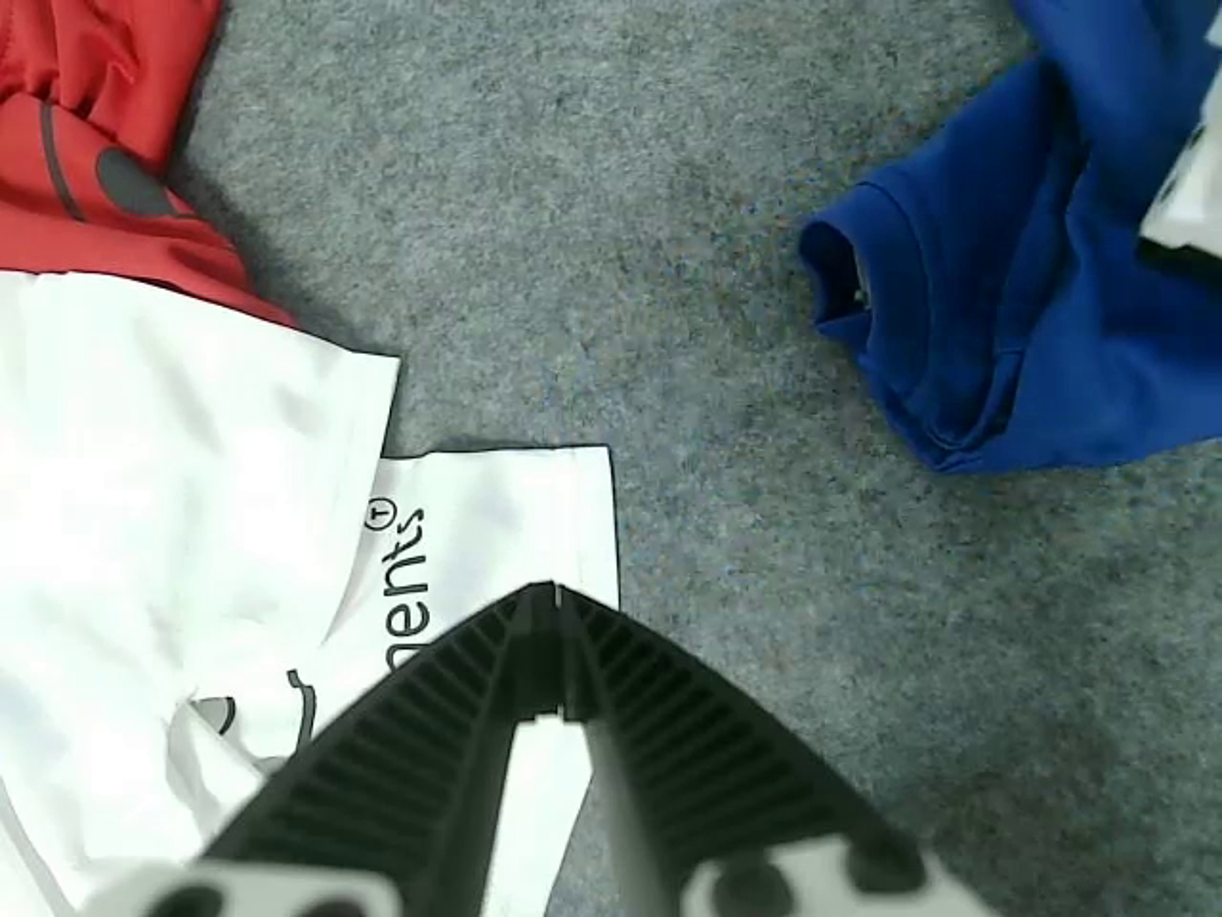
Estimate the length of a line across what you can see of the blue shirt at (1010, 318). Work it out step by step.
Physical size ≈ 11.4 cm
Endpoints: (1010, 71), (1010, 469)
Apparent size = 469 − 71 = 398 px
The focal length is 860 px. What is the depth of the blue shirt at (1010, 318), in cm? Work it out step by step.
Distance = focal length × physical size / apparent size = 860 × 11.4 / 398 = 24.6 cm
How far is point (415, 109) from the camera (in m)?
0.299
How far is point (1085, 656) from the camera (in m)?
0.249
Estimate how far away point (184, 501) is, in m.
0.260
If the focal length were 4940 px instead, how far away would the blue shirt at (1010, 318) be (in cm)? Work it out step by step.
Distance = focal length × physical size / apparent size = 4940 × 11.4 / 398 = 141.5 cm
